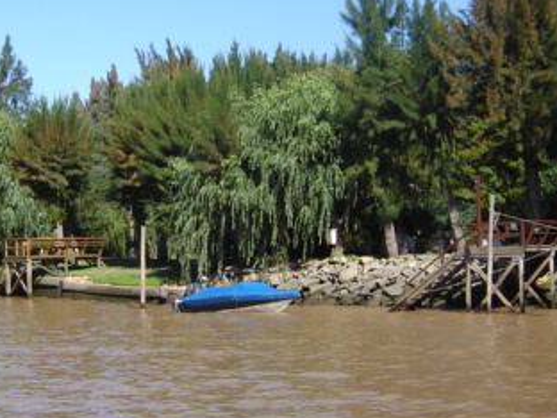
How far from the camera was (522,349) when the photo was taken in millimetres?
24316

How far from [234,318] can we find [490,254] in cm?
811

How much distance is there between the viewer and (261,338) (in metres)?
27.7

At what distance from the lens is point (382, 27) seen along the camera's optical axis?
4277 cm

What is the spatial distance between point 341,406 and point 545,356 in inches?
302

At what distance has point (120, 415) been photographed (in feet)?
52.9

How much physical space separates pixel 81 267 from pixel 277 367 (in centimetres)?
3631

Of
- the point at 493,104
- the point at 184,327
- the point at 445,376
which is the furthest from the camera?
the point at 493,104

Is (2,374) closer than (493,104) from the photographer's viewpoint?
Yes

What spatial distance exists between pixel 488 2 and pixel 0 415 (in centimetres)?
2669

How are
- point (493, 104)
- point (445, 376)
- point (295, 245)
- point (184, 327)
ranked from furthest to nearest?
1. point (295, 245)
2. point (493, 104)
3. point (184, 327)
4. point (445, 376)

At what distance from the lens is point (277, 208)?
43546 millimetres

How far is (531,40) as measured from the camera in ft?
122

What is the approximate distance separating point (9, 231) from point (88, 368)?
32.6 metres

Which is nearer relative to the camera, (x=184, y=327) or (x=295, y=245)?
(x=184, y=327)

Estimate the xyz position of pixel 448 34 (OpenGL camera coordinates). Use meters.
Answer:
(6.03, 6.18, -39.01)

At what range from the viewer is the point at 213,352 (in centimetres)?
2457

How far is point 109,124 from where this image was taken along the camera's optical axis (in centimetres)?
5568

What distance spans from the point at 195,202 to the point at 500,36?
14.5 metres

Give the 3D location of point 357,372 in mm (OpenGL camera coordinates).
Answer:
(1498, -3103, -20695)

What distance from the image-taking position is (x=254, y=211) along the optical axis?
4359cm

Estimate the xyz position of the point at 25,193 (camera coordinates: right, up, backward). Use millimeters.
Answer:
(-12932, 779, -54541)

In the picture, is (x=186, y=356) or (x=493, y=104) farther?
(x=493, y=104)
